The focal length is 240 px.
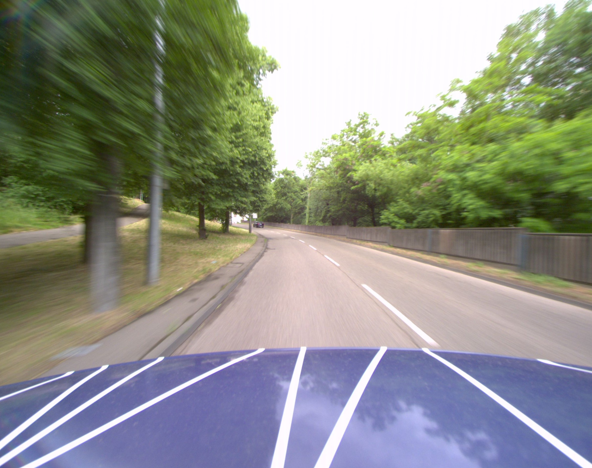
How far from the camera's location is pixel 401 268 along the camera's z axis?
8.89 m

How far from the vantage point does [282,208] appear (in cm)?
5841

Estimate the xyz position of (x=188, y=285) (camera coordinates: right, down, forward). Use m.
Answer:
(-2.78, 1.33, 6.29)

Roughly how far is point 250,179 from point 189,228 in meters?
12.5

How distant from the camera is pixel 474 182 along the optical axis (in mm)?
8218

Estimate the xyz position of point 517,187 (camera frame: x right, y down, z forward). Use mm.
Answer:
(7518, -1579, 7767)

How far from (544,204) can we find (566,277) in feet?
14.5

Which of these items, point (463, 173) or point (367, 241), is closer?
point (463, 173)

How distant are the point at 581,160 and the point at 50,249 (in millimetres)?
18208

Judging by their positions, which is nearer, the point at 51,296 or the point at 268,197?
the point at 51,296

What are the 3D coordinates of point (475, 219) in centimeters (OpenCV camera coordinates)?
(627, -51, 805)

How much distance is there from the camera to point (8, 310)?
4.35 m

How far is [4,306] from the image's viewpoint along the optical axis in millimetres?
4498

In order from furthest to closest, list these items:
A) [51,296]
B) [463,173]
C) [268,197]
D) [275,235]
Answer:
[275,235], [268,197], [463,173], [51,296]

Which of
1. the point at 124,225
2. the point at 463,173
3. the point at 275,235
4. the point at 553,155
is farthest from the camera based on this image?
the point at 275,235

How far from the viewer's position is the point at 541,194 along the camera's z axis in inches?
305

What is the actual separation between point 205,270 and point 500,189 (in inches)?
401

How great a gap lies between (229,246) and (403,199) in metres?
12.0

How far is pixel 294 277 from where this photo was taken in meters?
7.82

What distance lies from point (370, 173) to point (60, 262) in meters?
15.5

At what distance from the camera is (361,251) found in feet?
48.3

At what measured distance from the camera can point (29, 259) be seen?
8.49m

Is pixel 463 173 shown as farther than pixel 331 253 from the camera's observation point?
No
